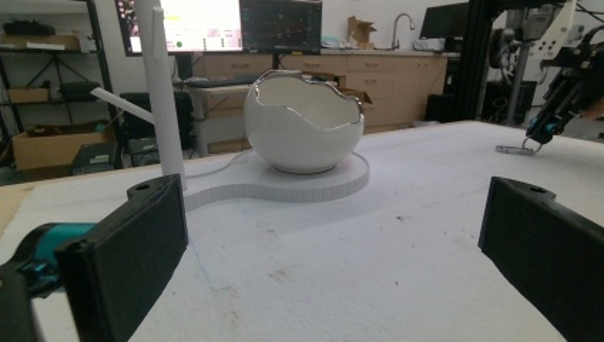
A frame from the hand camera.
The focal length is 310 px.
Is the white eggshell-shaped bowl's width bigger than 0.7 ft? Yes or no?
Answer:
No
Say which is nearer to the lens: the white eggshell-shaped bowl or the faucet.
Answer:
white eggshell-shaped bowl
